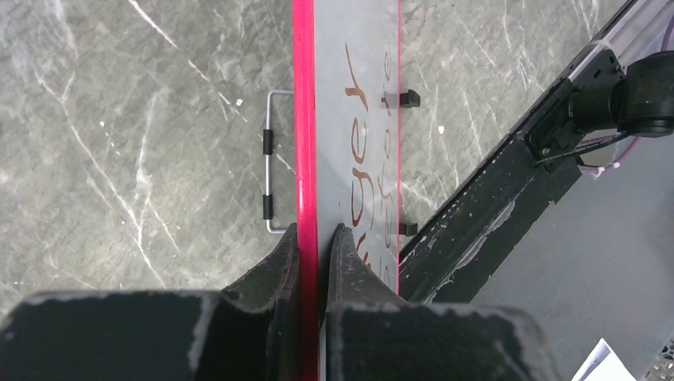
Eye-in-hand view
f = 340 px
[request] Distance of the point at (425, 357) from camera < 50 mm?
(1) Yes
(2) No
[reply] 1
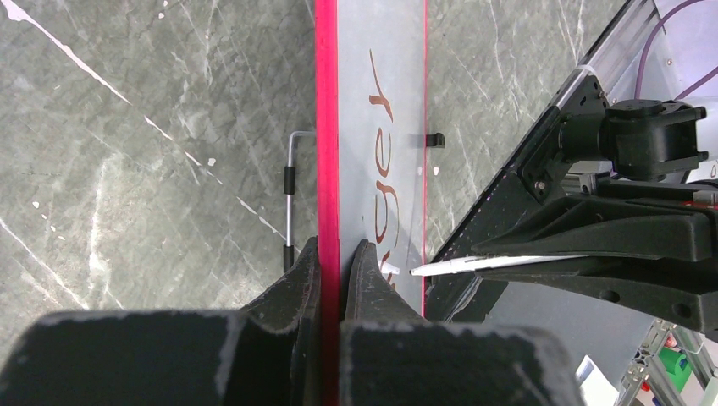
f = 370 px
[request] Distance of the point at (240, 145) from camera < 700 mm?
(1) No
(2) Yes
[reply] 2
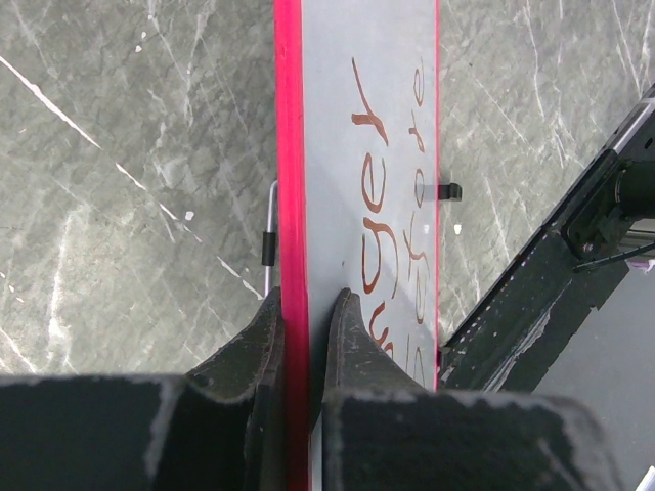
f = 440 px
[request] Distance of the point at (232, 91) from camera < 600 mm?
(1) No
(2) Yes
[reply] 2
